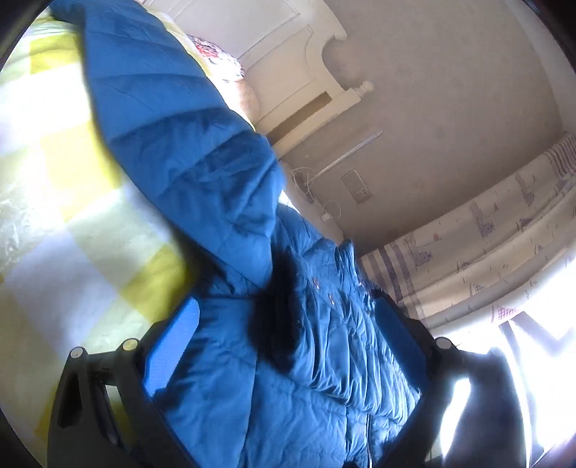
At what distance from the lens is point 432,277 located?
2.680 ft

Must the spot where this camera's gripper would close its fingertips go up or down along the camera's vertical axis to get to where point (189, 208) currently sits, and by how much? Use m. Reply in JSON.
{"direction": "up", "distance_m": 0.054}

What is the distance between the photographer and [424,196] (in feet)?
3.341

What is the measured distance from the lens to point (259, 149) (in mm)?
209

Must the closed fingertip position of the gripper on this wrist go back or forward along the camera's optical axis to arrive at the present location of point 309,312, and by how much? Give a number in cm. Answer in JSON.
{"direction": "forward", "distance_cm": 4.4}

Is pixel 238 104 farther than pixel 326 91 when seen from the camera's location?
No

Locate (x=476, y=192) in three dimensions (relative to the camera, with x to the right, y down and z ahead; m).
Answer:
(1.077, -0.258, 0.909)

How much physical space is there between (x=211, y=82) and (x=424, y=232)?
99.8cm

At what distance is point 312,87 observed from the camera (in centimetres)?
81.8

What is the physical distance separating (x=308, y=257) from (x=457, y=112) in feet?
3.788

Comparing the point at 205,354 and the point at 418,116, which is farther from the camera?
the point at 418,116

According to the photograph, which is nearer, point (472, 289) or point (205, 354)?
point (205, 354)

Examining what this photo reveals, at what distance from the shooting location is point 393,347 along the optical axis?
84 mm

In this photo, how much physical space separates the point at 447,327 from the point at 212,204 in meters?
0.740

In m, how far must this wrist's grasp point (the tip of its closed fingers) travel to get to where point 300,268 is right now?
0.073

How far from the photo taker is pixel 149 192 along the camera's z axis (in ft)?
0.388

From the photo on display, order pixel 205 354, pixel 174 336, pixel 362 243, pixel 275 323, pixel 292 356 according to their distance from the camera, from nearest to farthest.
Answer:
pixel 174 336 → pixel 205 354 → pixel 292 356 → pixel 275 323 → pixel 362 243

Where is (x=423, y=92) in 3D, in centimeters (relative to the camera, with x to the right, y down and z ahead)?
(65.1, -69.8, 75.0)

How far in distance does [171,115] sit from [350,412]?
1.125 feet

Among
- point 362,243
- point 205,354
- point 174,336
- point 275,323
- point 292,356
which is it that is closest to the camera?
point 174,336

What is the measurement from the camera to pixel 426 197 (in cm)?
101.8

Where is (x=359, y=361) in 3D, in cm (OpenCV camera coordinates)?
(8.0, 13.8, 21.2)

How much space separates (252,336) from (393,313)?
4.10 inches

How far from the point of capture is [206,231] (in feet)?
0.455

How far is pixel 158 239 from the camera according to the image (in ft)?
0.481

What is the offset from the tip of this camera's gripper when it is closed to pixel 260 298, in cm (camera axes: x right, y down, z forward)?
(-2.2, 1.4, 4.4)

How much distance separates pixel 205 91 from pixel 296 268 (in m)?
0.217
